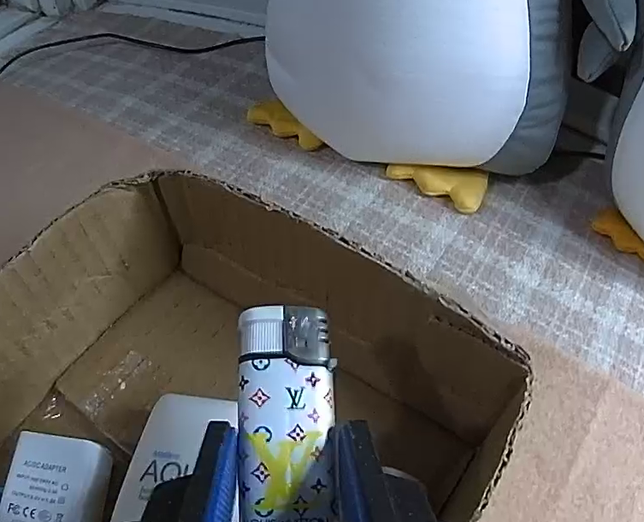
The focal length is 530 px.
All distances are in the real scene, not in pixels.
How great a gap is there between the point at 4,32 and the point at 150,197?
1.425 feet

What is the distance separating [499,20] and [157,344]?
206 mm

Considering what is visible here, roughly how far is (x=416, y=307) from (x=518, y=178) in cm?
17.0

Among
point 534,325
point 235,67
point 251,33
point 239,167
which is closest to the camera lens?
point 534,325

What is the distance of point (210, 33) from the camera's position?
1.378 ft

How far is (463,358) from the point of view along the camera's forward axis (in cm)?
15.5

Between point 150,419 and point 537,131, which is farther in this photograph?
point 537,131

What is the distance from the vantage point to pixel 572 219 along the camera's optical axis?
27.1cm

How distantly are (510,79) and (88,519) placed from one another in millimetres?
251

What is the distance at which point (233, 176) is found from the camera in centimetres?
29.2

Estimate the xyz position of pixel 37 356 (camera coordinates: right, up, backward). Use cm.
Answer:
(-11.4, -3.7, -18.8)

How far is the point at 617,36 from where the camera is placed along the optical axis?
0.644ft

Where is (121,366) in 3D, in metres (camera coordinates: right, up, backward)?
(-0.082, -0.043, -0.203)

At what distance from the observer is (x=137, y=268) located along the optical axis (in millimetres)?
219

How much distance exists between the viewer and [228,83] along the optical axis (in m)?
0.364

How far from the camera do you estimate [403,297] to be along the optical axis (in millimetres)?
161

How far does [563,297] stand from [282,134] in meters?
0.184

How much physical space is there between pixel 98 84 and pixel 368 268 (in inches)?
12.56

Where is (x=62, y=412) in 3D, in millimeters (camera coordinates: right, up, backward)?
(-106, -61, -191)

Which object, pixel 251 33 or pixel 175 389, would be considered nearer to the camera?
pixel 175 389

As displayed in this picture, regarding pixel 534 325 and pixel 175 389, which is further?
pixel 534 325

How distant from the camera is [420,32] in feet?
0.717

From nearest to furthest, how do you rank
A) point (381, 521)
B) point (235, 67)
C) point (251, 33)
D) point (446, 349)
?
point (381, 521), point (446, 349), point (235, 67), point (251, 33)
